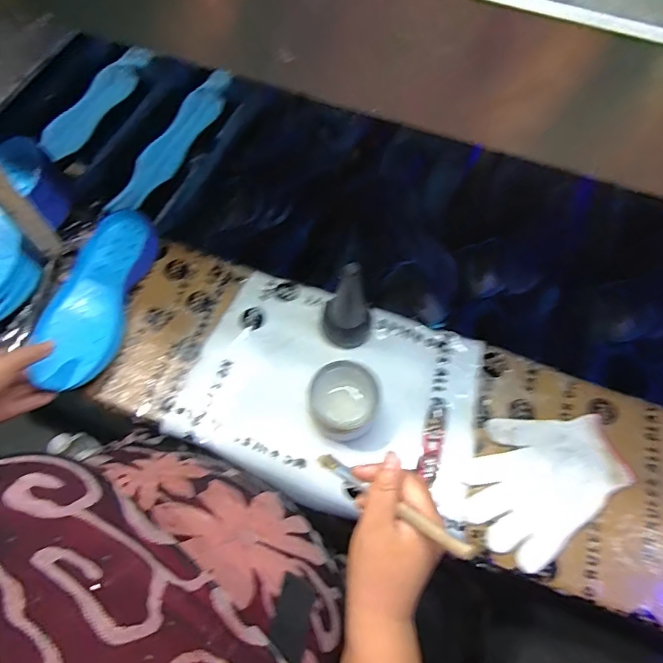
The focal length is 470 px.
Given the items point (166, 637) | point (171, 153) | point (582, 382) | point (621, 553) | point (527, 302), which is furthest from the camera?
point (171, 153)

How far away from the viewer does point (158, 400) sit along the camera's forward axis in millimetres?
582

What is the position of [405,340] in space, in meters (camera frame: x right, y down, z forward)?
(0.096, 0.012, 0.617)

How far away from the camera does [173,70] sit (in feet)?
2.929

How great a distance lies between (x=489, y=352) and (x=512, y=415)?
84mm

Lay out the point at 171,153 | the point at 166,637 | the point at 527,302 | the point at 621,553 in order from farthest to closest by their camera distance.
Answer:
the point at 171,153, the point at 527,302, the point at 621,553, the point at 166,637

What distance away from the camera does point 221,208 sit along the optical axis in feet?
2.332

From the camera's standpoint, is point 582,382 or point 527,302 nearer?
point 582,382

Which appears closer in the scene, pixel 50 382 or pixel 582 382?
pixel 50 382

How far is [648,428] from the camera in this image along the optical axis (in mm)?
583

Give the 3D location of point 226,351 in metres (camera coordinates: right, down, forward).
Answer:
(-0.135, 0.025, 0.605)

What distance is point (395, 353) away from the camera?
609 millimetres

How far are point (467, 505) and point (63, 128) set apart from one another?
0.890 metres

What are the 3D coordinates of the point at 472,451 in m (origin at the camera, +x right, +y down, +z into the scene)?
(0.168, 0.143, 0.560)

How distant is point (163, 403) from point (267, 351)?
0.142 m

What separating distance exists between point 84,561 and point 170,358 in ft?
1.254

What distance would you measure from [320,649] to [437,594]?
38.4 centimetres

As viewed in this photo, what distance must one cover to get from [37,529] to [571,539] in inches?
20.32

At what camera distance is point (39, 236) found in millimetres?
568

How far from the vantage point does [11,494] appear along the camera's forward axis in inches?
9.96

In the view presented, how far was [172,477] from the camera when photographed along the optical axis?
0.398 metres

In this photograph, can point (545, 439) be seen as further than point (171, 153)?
No

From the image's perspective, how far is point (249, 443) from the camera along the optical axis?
0.555 meters
